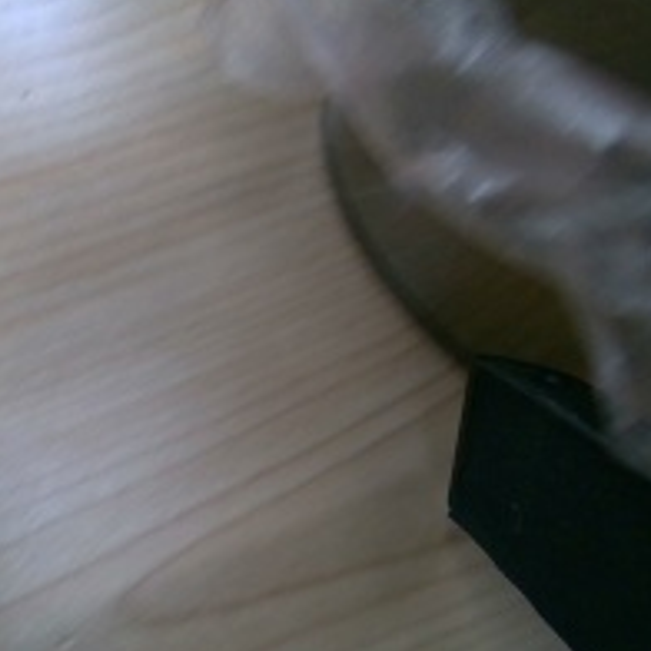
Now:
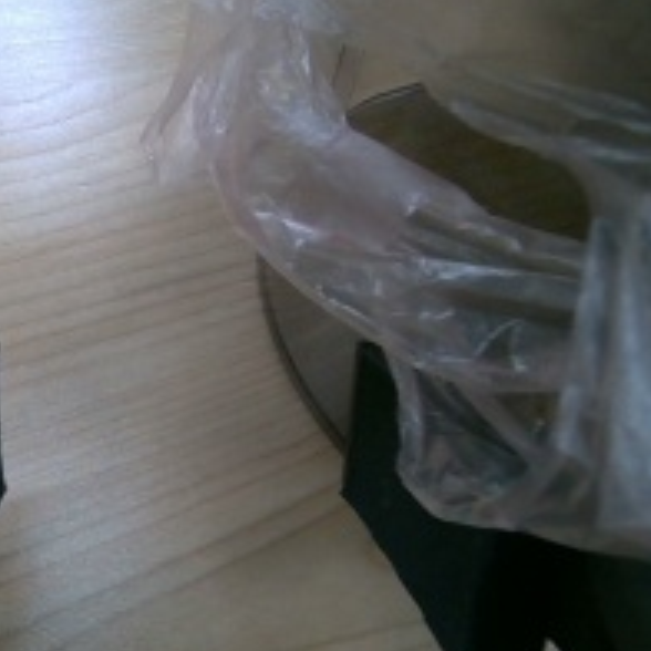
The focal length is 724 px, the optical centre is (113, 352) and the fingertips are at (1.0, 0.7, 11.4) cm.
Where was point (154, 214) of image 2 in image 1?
[211, 107]
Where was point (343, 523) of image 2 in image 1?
[443, 424]
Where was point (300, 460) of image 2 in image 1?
[392, 356]
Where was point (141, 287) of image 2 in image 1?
[200, 186]
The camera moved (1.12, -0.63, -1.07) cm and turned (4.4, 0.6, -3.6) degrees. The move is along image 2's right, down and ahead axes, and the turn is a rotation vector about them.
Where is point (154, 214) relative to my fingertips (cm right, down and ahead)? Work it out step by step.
In image 1: (211, 107)
Lens distortion: small
Corrected for the turn = (211, 107) rotated by (-4.4, -0.6, 3.6) degrees = (214, 174)
Disparity in x = 214 - 154 = 60 px
Pixels from centre = 214 - 113 = 101 px
Depth = (focal length * move right - pixels from centre * move ahead) / disparity = (724 * 1.12 - 101 * (-1.07)) / 60 = (810.88 - (-108.07)) / 60 = 918.95 / 60 = 15.3 cm
Right of the camera = (x - centre x) * depth / focal length = (154 - 113) * 15.3 / 724 = 0.9 cm
Down from the camera = (y - centre y) * depth / focal length = (214 - 352) * 15.3 / 724 = -2.9 cm
From the fingertips = (right, down, depth) - fingertips = (0.9, -2.9, 15.3) - (1.0, 0.7, 11.4) = (-0.1, -3.6, 3.9) cm
Would the fingertips close on that exact spot? no
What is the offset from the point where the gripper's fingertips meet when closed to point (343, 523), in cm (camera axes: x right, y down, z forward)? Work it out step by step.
In image 1: (443, 424)
Lens distortion: small
Corrected for the turn = (443, 424) rotated by (-4.4, -0.6, 3.6) degrees = (431, 501)
Disparity in x = 431 - 343 = 88 px
Pixels from centre = 431 - 113 = 318 px
Depth = (focal length * move right - pixels from centre * move ahead) / disparity = (724 * 1.12 - 318 * (-1.07)) / 88 = (810.88 - (-340.26)) / 88 = 1151.14 / 88 = 13.1 cm
Right of the camera = (x - centre x) * depth / focal length = (343 - 113) * 13.1 / 724 = 4.2 cm
Down from the camera = (y - centre y) * depth / focal length = (523 - 352) * 13.1 / 724 = 3.1 cm
From the fingertips = (right, down, depth) - fingertips = (4.2, 3.1, 13.1) - (1.0, 0.7, 11.4) = (3.2, 2.4, 1.7) cm
Would the fingertips close on that exact spot? no
